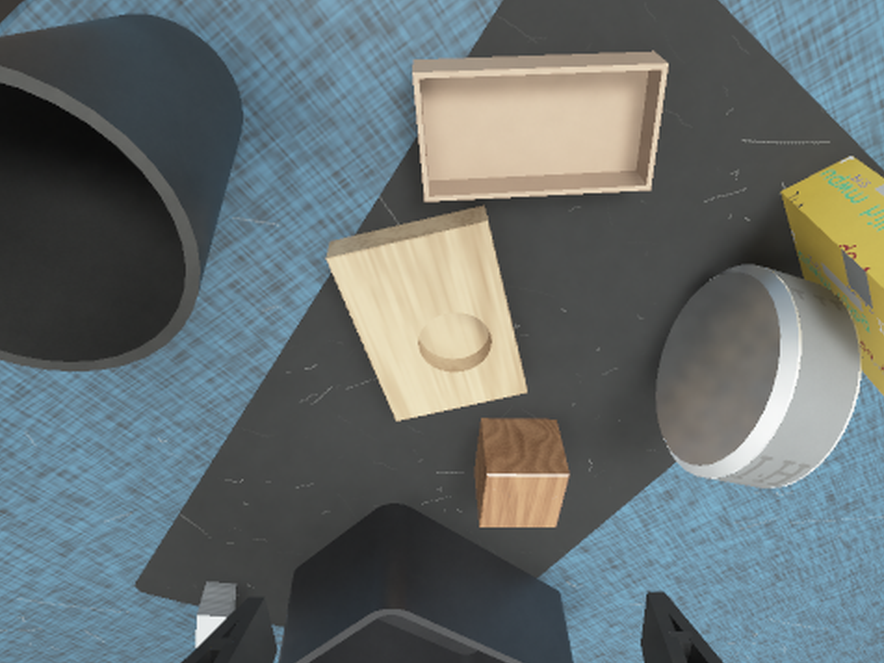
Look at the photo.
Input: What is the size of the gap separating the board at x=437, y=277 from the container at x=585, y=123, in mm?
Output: 10
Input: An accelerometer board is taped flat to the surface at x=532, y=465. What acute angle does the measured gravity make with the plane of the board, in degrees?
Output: 1
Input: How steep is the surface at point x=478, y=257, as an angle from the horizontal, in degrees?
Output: 0
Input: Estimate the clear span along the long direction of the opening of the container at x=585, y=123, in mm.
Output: 77
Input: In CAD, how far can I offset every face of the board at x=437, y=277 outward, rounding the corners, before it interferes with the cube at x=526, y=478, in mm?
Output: 21
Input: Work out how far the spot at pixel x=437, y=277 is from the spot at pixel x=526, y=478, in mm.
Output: 100
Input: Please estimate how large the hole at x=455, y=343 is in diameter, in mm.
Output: 31
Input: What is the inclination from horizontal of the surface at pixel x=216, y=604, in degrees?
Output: 90
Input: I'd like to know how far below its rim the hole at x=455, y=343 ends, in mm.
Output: 9
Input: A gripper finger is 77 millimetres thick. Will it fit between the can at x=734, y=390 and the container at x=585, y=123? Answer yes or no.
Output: no
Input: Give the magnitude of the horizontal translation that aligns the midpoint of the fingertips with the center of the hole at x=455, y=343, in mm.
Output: 29
